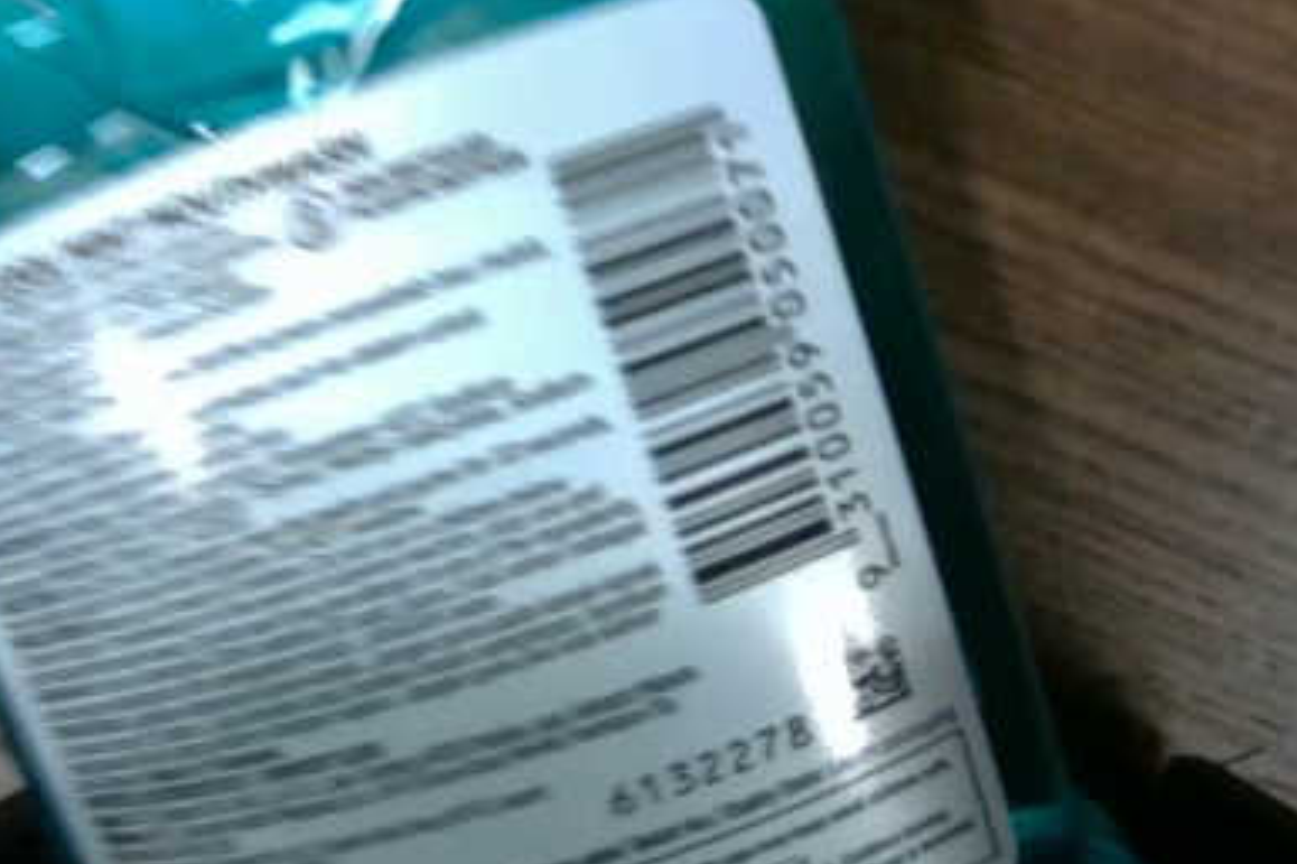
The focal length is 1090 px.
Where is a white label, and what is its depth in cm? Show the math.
Location: (384, 421)
Edges: (15, 727), (891, 434)
Span in pixels = √((891 - 15)² + (727 - 434)²) = 924 px
Actual span ≈ 5.3 cm
Depth = focal length × actual span / span in pixels = 1090 × 5.3 / 924 = 6.3 cm
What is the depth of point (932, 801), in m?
0.06
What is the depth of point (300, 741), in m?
0.06
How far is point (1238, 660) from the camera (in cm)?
9.5
